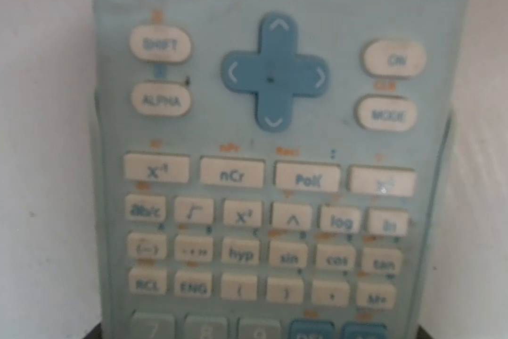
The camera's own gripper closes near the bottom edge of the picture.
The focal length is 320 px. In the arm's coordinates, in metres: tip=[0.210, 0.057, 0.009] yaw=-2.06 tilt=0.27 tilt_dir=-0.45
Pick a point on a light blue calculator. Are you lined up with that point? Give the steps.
Light blue calculator: at (272, 176)
Spot straight below the gripper: (252, 337)
Gap right in the image ≈ 0.005 m
Gap up in the image ≈ 0.052 m
Image right, in the arm's axes = (cos(yaw), sin(yaw)) = (cos(-2.06), sin(-2.06)) = (-0.470, -0.883)
Image up, in the arm's axes = (-sin(yaw), cos(yaw)) = (0.883, -0.470)
Move = gap right × image right + gap up × image up = 0.005 × (-0.470, -0.883) + 0.052 × (0.883, -0.470) = (0.044, -0.029) m
New position = tip + move = (0.210, 0.057) + (0.044, -0.029) = (0.254, 0.028) m
Length of the move = √(0.044² + (-0.029)²) = 0.053 m
Lined up (within 0.02 m)? 0.053 ≥ 0.02, so no
